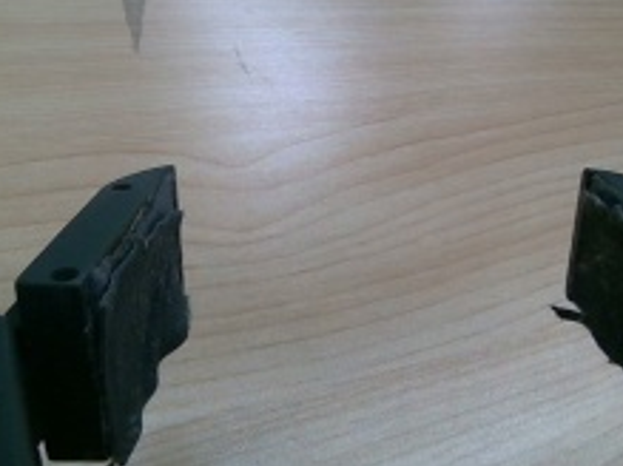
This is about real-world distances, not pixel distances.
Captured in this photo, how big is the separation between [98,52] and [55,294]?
0.544 ft

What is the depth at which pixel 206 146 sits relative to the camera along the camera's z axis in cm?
18.3

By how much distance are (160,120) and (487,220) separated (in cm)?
10.2

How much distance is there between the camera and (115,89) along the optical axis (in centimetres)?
19.6

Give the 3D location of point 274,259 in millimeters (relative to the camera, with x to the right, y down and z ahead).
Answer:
(-9, 7, 157)

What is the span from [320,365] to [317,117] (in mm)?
90

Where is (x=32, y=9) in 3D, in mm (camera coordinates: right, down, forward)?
(-102, -82, 222)

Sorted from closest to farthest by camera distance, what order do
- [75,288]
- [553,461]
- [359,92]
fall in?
[75,288] → [553,461] → [359,92]

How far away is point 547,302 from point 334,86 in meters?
0.102

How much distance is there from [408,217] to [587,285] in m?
0.078

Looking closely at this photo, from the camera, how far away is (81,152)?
17.5 centimetres

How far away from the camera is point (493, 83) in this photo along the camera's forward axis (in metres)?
0.227

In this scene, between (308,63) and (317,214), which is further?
(308,63)

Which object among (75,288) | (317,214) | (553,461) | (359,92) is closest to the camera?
(75,288)

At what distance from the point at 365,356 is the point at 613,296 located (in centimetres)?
6.2

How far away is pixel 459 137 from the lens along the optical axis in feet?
0.662

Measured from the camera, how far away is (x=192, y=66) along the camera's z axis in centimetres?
21.0

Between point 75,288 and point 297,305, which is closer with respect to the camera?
point 75,288

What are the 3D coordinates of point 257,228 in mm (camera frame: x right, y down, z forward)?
(-14, -1, 163)

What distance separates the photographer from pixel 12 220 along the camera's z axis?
0.155 meters

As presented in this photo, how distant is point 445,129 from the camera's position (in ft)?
0.669

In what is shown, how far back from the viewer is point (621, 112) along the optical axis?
0.225 metres

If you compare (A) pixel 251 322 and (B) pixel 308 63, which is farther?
(B) pixel 308 63
